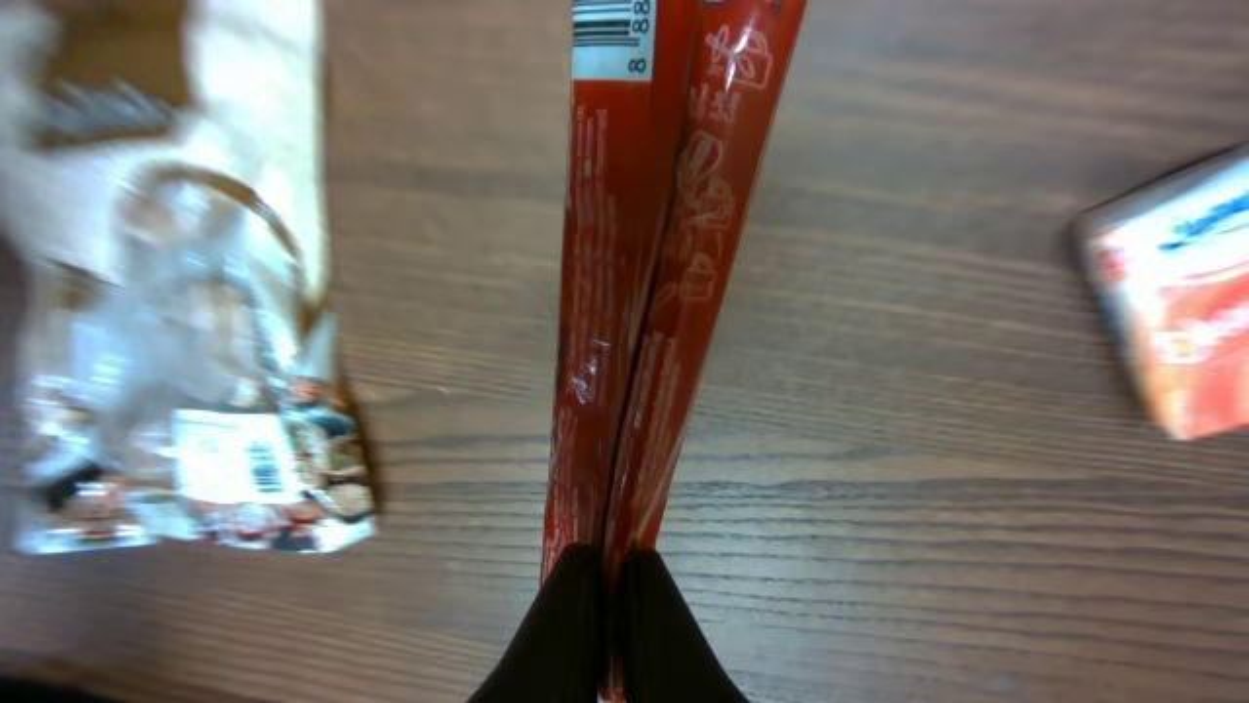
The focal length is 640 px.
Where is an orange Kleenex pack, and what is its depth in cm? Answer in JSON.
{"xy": [1164, 237], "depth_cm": 17.7}
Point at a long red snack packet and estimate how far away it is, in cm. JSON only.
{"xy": [635, 38], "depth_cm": 7.4}
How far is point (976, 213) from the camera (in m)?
0.21
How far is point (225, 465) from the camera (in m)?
0.26
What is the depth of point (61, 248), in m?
0.26
